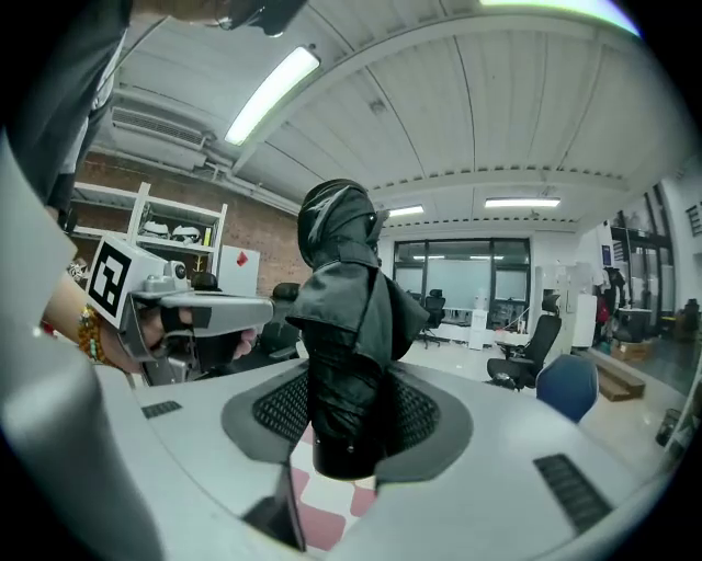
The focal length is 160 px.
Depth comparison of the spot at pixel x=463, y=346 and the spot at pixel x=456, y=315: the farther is the spot at pixel x=456, y=315.
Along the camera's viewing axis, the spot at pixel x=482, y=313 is 9.6 ft out.
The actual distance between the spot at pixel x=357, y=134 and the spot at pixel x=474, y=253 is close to 12.5 ft.
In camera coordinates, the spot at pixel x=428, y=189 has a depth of 7.3 ft.
